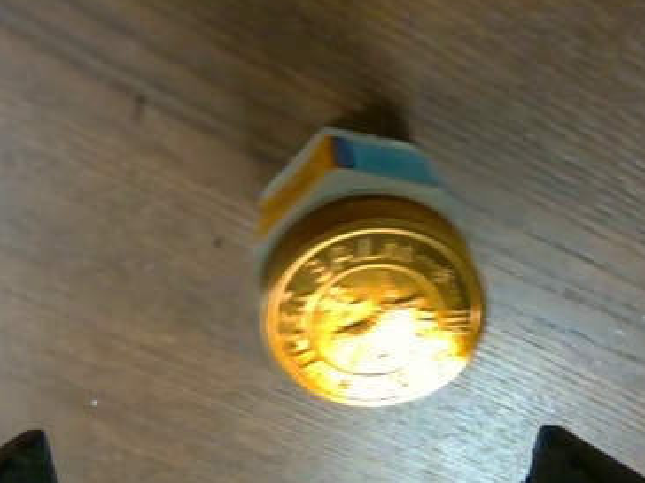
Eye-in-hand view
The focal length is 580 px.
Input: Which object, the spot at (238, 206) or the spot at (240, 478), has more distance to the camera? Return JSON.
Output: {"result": "spot at (240, 478)"}
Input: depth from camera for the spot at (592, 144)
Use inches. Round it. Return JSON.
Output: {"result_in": 5}
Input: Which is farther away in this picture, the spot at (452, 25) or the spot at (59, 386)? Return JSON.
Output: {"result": "spot at (59, 386)"}
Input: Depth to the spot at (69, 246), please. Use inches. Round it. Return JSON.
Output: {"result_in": 6}
